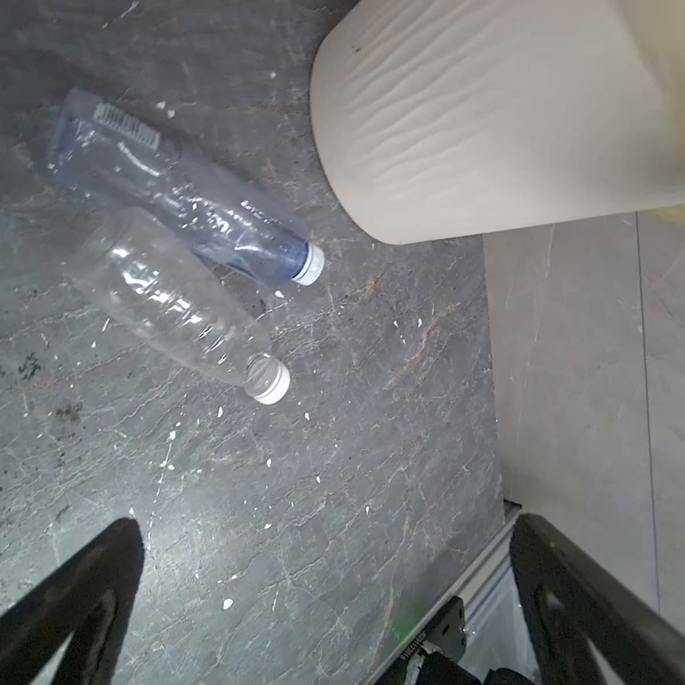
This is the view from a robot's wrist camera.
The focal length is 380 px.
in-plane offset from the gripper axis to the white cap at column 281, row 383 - 33 millimetres to the left / 79 millimetres down
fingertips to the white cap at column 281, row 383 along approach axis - 178 millimetres
